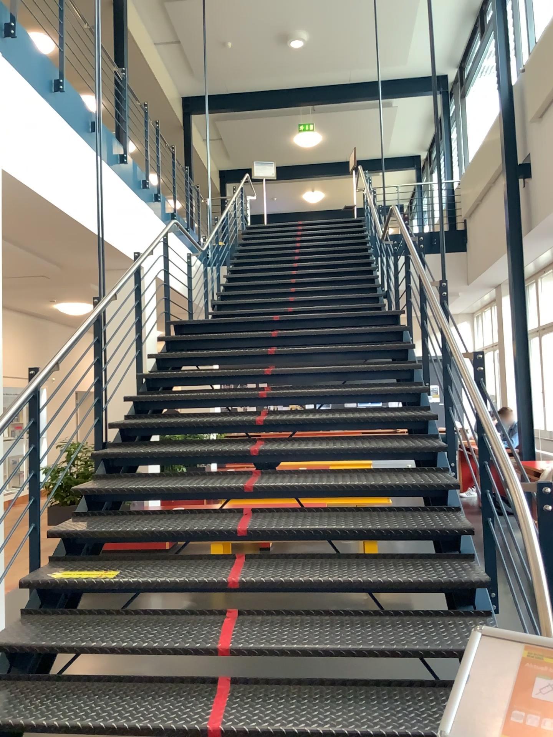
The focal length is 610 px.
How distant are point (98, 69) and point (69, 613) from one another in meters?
3.70

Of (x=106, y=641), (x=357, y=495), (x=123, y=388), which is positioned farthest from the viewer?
(x=123, y=388)

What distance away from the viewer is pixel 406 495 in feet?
11.1

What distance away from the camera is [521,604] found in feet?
7.80

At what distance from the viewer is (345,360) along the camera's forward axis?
4883 millimetres

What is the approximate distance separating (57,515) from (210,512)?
2.69 feet

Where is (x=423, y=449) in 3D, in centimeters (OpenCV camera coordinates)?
(92, 55, 381)

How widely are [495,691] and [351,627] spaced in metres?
1.20

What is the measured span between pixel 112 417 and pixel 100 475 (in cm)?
70

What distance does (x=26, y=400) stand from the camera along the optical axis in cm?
312

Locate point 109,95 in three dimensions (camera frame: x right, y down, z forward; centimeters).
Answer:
(-124, -199, 459)

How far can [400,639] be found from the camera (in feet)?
8.06

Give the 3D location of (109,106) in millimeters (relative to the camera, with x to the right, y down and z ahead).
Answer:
(-1250, -1914, 4621)

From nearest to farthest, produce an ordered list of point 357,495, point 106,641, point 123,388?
point 106,641, point 357,495, point 123,388

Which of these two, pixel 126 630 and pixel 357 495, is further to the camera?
pixel 357 495

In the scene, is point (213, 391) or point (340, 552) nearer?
point (340, 552)

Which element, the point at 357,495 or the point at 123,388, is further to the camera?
the point at 123,388

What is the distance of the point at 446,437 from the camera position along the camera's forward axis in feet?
12.2

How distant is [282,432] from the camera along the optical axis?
4.06m

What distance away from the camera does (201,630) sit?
2588 millimetres

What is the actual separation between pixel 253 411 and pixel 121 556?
1519 millimetres

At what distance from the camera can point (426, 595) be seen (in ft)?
8.86

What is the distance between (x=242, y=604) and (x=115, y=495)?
1131 mm
